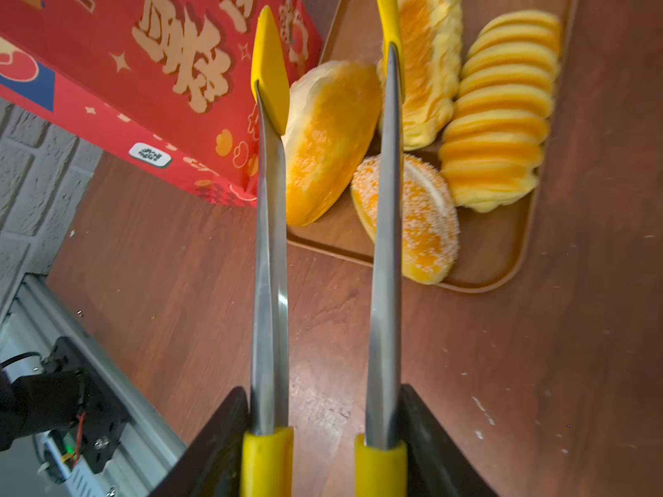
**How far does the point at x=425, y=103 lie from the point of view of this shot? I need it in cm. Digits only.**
21.2

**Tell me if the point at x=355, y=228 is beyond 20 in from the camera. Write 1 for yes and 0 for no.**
0

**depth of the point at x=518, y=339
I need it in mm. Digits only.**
197

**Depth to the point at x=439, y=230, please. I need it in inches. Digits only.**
7.5

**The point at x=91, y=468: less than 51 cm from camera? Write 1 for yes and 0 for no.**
1

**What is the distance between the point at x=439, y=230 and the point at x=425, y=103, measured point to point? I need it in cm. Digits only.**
9.4

